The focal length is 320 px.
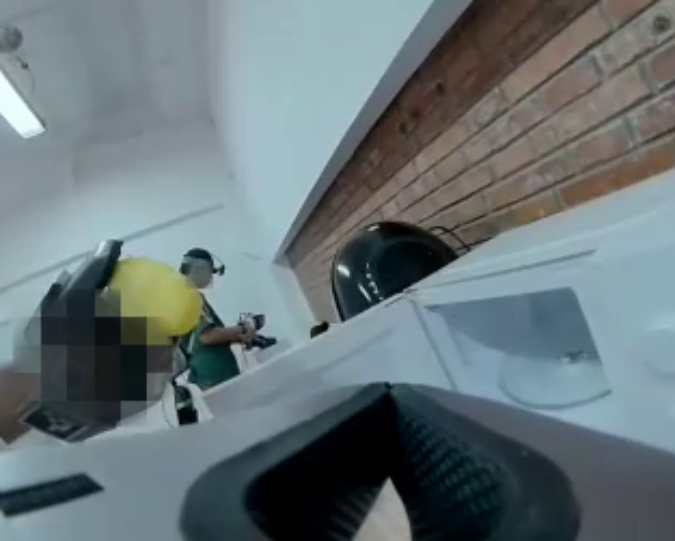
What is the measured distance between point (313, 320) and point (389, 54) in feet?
8.690

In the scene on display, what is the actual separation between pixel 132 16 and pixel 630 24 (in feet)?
8.397

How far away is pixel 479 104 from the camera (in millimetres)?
566

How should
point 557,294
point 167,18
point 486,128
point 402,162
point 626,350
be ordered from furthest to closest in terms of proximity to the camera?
point 167,18, point 402,162, point 486,128, point 557,294, point 626,350

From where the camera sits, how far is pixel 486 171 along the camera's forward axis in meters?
0.633

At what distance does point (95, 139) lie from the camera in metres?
2.682

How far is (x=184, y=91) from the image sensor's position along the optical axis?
2.586 m

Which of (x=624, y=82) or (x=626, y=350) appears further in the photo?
(x=624, y=82)

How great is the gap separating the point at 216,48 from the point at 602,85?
2358 millimetres

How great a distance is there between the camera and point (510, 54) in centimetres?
45.4

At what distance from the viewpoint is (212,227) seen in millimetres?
2975

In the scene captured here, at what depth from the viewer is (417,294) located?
0.501 metres

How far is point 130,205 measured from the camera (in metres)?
2.813

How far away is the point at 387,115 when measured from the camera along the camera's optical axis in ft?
2.811

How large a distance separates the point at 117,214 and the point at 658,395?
3.496 metres

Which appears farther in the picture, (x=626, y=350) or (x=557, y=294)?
(x=557, y=294)

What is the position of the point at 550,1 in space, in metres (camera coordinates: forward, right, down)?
(0.336, 0.327, -0.423)

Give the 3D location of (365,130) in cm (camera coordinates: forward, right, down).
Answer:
(87.7, 7.3, -40.0)

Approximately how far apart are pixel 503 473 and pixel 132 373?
28.8 centimetres

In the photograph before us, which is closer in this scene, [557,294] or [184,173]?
[557,294]

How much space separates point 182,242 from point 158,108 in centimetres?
125.1

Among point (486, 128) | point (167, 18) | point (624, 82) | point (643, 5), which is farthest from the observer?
point (167, 18)

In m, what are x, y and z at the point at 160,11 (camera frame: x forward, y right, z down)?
(1.660, -1.243, -1.614)
